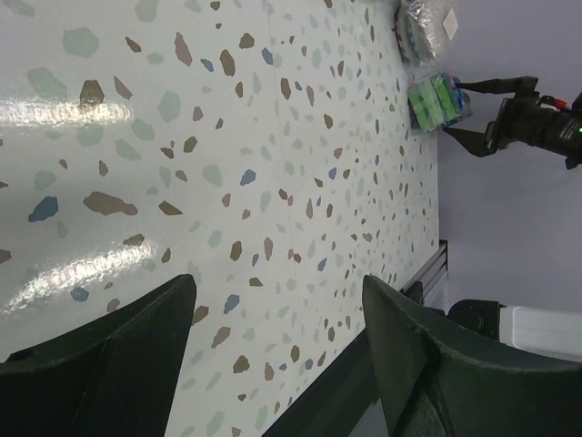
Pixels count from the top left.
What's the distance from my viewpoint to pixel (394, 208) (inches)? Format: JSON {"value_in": 21.7}
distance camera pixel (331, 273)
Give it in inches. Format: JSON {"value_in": 16.1}
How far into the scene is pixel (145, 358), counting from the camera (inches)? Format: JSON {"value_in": 3.8}
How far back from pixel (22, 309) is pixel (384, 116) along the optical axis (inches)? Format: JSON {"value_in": 13.1}
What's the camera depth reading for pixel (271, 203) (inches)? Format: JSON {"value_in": 12.5}
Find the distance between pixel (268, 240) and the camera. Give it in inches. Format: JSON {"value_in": 12.5}
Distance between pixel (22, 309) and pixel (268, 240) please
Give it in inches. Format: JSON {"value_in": 7.2}
